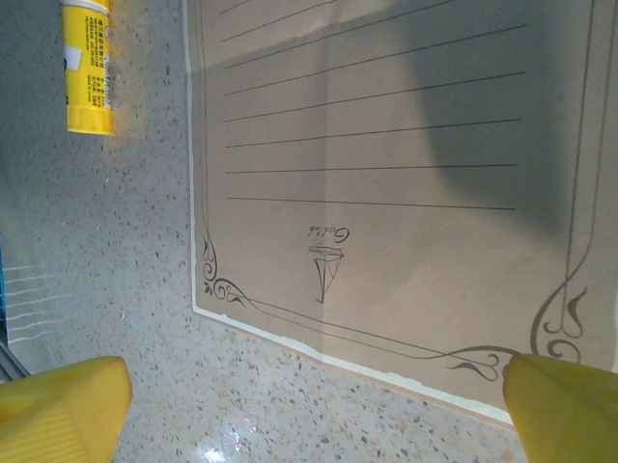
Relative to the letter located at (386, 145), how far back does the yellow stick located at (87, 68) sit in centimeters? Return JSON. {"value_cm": 10.1}
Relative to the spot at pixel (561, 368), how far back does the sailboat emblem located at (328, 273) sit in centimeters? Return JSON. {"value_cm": 6.7}
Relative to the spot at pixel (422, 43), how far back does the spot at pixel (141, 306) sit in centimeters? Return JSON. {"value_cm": 13.1}
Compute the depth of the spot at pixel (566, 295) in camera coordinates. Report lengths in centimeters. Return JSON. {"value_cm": 9.8}
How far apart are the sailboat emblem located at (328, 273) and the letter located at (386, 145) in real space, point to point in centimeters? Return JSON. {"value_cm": 5.3}
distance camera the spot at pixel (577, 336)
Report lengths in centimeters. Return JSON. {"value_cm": 9.7}
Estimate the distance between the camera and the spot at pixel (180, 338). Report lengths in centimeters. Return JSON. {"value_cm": 22.0}
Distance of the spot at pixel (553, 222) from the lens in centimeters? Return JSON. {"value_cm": 9.8}
